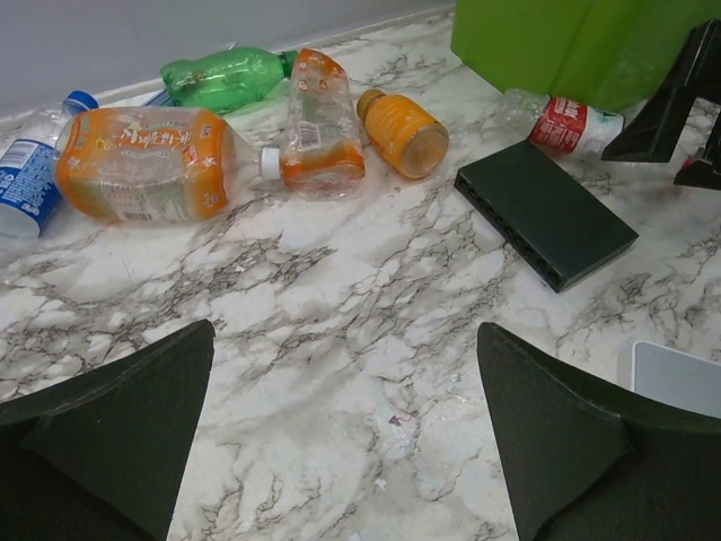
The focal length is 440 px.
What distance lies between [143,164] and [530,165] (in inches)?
15.07

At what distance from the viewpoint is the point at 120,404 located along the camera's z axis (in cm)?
9.3

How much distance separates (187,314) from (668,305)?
440mm

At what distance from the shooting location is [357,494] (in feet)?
1.02

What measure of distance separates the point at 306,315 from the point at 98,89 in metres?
0.42

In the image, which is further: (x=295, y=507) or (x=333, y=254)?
(x=333, y=254)

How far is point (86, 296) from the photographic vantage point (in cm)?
39.3

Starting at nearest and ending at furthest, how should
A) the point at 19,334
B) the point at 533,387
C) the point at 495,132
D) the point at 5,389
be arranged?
the point at 533,387 < the point at 5,389 < the point at 19,334 < the point at 495,132

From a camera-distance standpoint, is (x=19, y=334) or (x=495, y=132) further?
(x=495, y=132)

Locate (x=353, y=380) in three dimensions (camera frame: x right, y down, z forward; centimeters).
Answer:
(-0.5, 8.9, 35.9)

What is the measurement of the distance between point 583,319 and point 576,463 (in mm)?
356

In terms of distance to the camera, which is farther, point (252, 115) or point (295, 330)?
point (252, 115)

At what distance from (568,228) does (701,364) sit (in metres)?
0.16

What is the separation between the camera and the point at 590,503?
0.243 feet

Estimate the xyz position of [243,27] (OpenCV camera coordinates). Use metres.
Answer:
(-0.155, -0.321, 0.587)

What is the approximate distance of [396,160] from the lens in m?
0.45

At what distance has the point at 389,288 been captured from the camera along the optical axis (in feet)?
1.34

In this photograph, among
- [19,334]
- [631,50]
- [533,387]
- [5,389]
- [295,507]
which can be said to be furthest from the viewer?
[631,50]

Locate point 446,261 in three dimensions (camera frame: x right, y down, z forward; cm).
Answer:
(8.3, -0.9, 42.6)

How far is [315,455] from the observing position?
326mm

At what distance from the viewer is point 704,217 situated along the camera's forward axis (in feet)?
1.54

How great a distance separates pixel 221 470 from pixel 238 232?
220 mm

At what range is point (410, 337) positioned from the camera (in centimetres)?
38.2
